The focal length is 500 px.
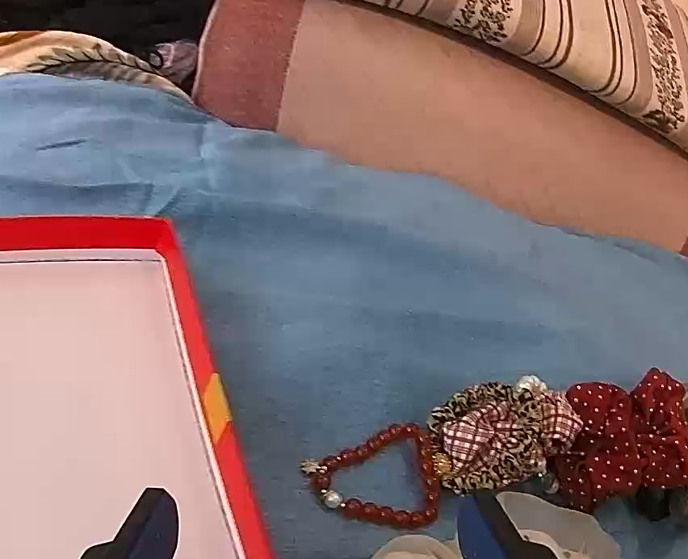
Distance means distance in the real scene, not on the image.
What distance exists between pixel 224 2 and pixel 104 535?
1.927ft

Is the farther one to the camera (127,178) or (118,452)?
(127,178)

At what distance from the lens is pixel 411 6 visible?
0.478m

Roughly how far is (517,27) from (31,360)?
0.534 m

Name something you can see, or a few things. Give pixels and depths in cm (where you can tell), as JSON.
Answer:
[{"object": "red-rimmed tray", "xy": [195, 343], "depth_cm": 21.3}, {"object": "red bead bracelet", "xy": [380, 472]}]

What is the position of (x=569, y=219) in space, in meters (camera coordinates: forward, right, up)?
(0.612, 0.299, 0.089)

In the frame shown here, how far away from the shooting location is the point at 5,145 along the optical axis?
13.54 inches

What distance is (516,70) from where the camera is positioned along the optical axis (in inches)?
21.17

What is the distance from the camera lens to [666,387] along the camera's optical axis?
24.0cm

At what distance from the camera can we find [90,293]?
0.781 feet

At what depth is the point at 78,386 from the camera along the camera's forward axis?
19.3 cm

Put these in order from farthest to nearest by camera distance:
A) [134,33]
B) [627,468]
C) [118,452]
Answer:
[134,33]
[627,468]
[118,452]

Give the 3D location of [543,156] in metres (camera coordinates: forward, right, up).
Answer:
(0.576, 0.247, 0.161)

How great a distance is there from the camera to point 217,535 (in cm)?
16.2

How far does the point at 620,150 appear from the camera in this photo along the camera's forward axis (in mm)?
585

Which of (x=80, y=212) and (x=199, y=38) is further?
(x=199, y=38)

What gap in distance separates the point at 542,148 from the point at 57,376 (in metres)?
0.572

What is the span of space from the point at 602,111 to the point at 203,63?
499 millimetres
